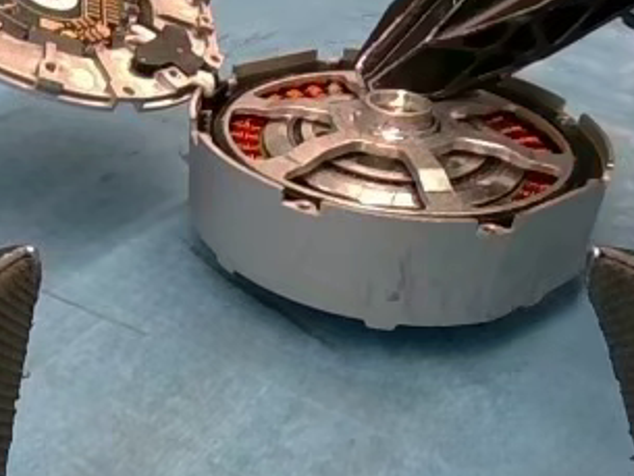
- Based on this photo, what's the distance between pixel (574, 244) and the spoked rotor at pixel (402, 134)?
- 43 mm.
- camera to the spoked rotor at pixel (402, 134) distance pls
- 182 mm.
- Depth comparison between pixel (292, 67) and pixel (497, 375): which is farther?
- Pixel (292, 67).
- Which is closer: pixel (537, 454), pixel (460, 44)?
- Pixel (537, 454).
- I want to know how far pixel (537, 454) is from pixel (539, 100).
- 92 mm.
- I'd like the distance from the camera to pixel (344, 439).
- 146 mm.
- how far away is pixel (574, 244) from the camera in this shot
- 175 mm.
